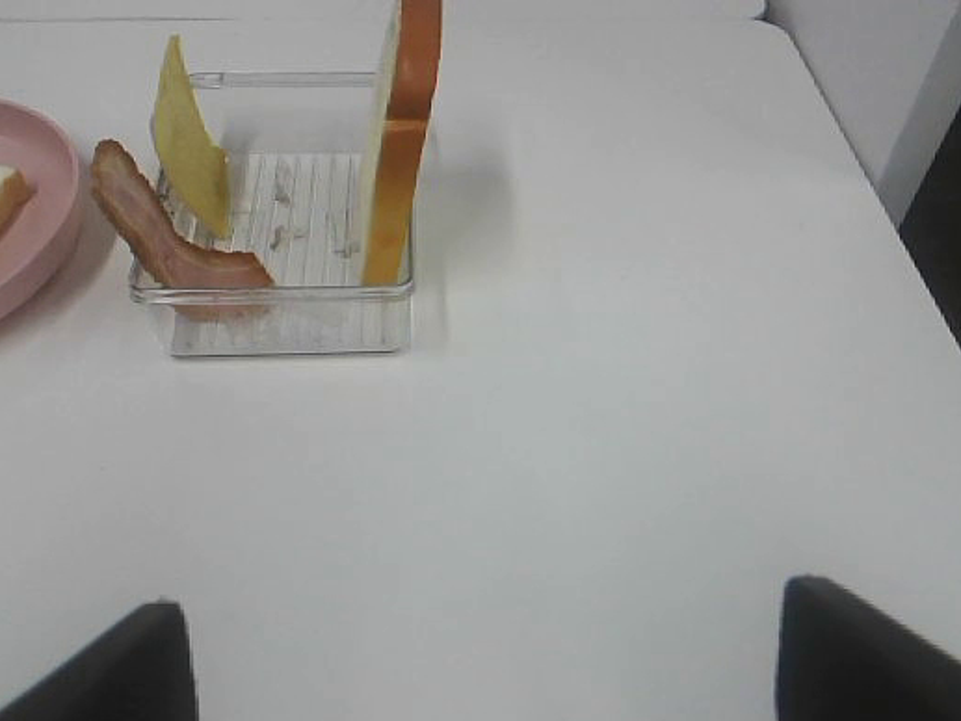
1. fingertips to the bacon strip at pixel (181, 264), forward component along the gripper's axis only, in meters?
0.344 meters from the fingertips.
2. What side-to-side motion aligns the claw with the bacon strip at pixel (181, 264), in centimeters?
Roughly 13.2 centimeters to the left.
